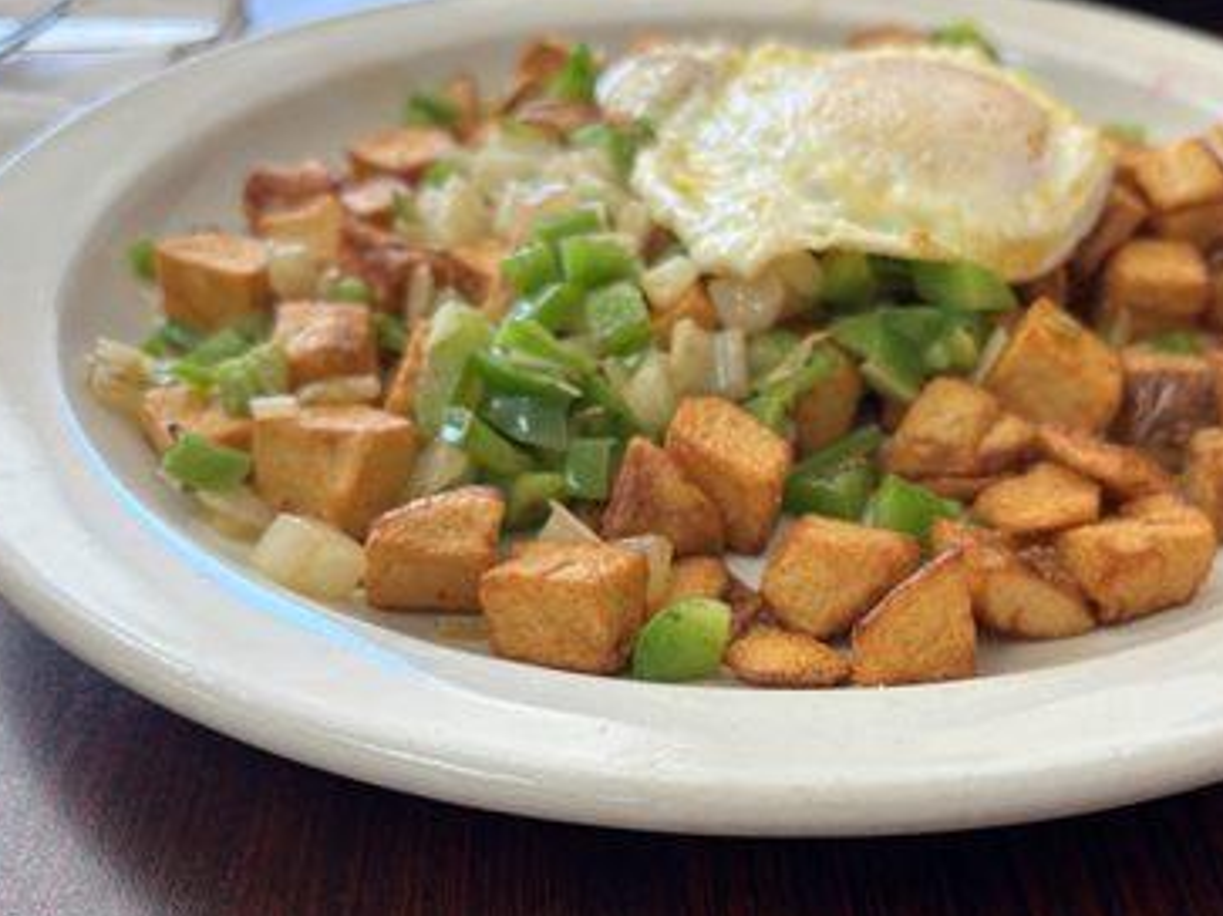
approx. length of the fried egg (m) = 0.102
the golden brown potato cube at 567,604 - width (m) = 0.025
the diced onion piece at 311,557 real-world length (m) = 0.018
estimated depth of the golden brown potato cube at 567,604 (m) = 0.409
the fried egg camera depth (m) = 0.513
